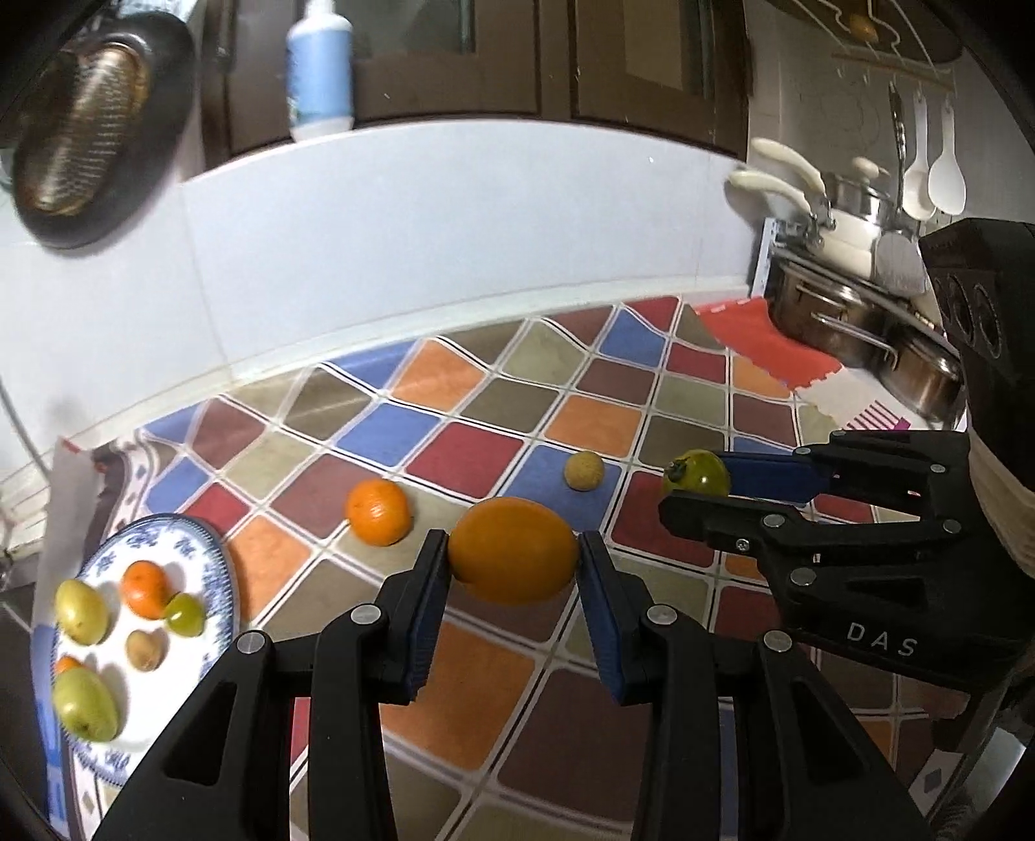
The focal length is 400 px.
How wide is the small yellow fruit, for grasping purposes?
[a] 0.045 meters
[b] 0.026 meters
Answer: [b]
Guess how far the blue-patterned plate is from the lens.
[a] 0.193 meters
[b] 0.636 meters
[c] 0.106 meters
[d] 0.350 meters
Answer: [a]
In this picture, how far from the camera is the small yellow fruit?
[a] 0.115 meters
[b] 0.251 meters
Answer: [b]
